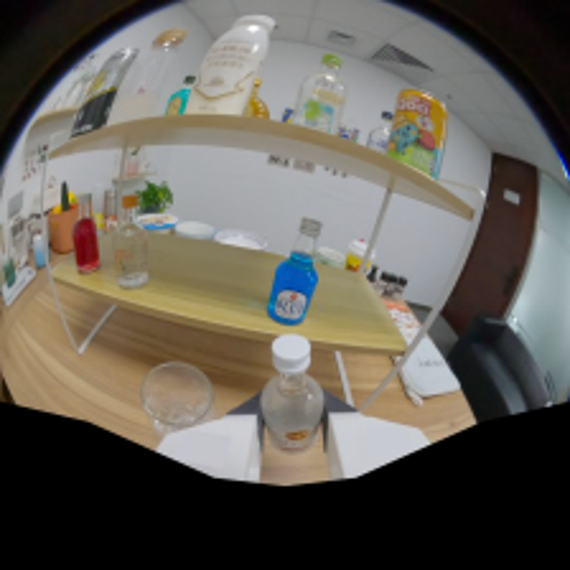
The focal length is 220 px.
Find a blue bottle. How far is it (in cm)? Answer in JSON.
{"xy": [296, 281], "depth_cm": 19.2}
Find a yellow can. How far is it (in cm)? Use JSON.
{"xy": [418, 133], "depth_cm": 12.5}
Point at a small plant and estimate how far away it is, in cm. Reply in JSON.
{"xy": [156, 199], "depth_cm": 115.7}
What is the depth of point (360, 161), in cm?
13.8
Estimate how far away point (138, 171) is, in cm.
108.1
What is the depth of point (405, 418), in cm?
30.0
